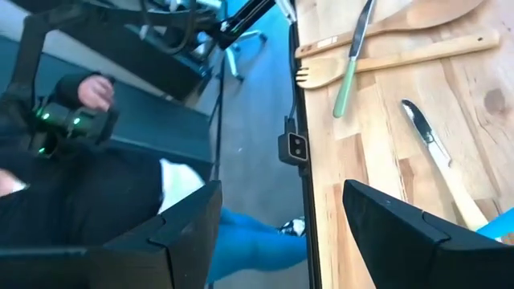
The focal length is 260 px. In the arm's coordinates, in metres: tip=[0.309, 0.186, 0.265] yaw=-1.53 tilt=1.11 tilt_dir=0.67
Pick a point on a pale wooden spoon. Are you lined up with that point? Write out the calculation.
Pale wooden spoon: at (322, 71)
Where the gripper would land if it went straight down: (472, 237)
Gap right in the image ≈ -0.138 m
Gap up in the image ≈ 0.301 m
Image right, in the arm's axes = (cos(yaw), sin(yaw)) = (cos(-1.53), sin(-1.53)) = (0.041, -0.999)
Image up, in the arm's axes = (-sin(yaw), cos(yaw)) = (0.999, 0.041)
Move = gap right × image right + gap up × image up = -0.138 × (0.041, -0.999) + 0.301 × (0.999, 0.041) = (0.295, 0.150) m
New position = tip + move = (0.309, 0.186) + (0.295, 0.150) = (0.604, 0.336) m
Length of the move = √(0.295² + 0.150²) = 0.331 m
Lined up (within 0.02 m)? 0.331 ≥ 0.02, so no
